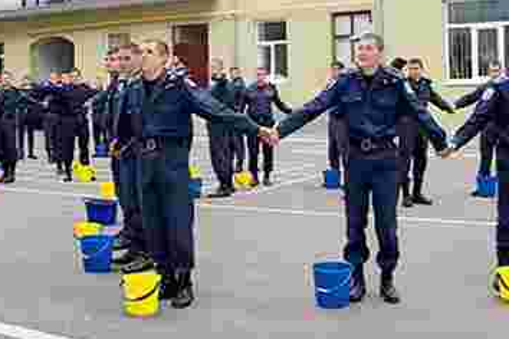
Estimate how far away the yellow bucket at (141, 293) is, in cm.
626.6
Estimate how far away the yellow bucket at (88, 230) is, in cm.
874.6
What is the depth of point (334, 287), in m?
6.35
